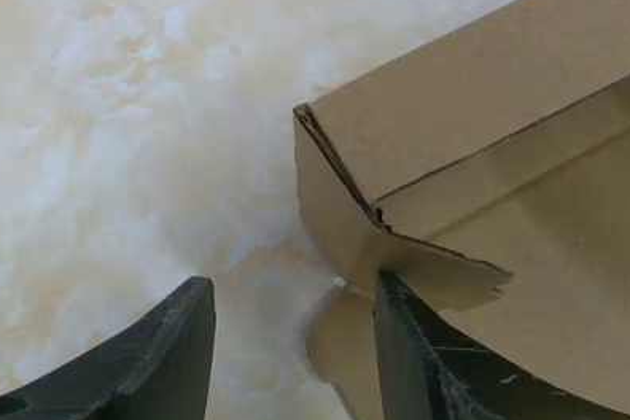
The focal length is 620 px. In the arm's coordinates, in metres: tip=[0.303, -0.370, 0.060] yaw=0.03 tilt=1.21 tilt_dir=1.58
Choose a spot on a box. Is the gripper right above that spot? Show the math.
Box: pixel (592, 225)
Going straight down, the gripper lands at: (288, 319)
Error right in the image ≈ 0.098 m
Error up in the image ≈ 0.029 m
Image right, in the arm's axes = (cos(yaw), sin(yaw)) = (cos(0.03), sin(0.03)) = (1.000, 0.030)
Image up, in the arm's axes = (-sin(yaw), cos(yaw)) = (-0.030, 1.000)
Move = error right × image right + error up × image up = 0.098 × (1.000, 0.030) + 0.029 × (-0.030, 1.000) = (0.097, 0.032) m
Goal = tip + move = (0.303, -0.370) + (0.097, 0.032) = (0.400, -0.338) m
Distance to move = √(0.097² + 0.032²) = 0.102 m
Lined up (within 0.02 m)? 0.102 ≥ 0.02, so no
